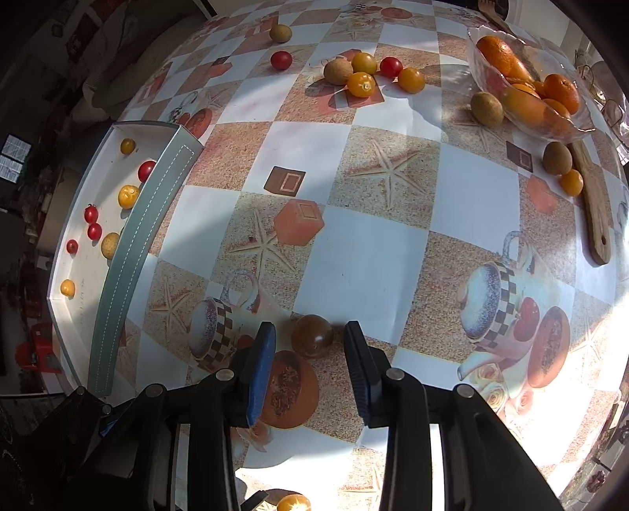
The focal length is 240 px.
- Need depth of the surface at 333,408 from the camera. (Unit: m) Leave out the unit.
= 0.123
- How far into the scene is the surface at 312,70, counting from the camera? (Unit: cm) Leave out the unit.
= 16.9
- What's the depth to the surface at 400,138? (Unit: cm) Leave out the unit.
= 13.8
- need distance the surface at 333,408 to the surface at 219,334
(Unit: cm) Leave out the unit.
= 8.6
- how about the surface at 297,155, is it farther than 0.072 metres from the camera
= Yes
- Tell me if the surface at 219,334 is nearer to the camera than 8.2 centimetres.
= No
